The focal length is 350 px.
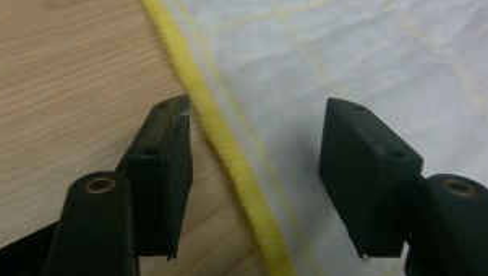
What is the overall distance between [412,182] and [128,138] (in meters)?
0.081

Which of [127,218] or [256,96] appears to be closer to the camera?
[127,218]

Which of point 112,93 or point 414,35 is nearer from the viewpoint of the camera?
point 112,93

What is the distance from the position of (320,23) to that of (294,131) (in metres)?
0.051

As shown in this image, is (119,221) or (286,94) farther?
(286,94)

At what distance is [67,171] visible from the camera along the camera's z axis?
10.4 centimetres

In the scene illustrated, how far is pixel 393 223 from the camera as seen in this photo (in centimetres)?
7.4

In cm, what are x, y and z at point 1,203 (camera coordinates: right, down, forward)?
(-7.0, 1.9, 9.9)

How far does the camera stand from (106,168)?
10.6cm

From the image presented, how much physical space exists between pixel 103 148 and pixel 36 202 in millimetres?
24

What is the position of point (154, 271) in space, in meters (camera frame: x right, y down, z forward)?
(-0.024, 0.036, 0.095)

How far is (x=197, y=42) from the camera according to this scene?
0.428 feet

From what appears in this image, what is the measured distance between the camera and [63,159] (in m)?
0.106

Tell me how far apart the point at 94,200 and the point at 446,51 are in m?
0.139

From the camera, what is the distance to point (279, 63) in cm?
13.0

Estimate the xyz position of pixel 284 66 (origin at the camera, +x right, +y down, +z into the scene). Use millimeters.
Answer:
(15, -27, 130)

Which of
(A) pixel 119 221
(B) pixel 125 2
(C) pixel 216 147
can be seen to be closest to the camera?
(A) pixel 119 221

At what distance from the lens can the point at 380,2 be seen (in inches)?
5.87

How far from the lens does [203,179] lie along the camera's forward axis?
108 millimetres

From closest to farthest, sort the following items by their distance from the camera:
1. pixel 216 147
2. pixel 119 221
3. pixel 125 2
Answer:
1. pixel 119 221
2. pixel 216 147
3. pixel 125 2

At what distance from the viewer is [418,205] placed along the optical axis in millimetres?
70

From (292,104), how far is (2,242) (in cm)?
9.6
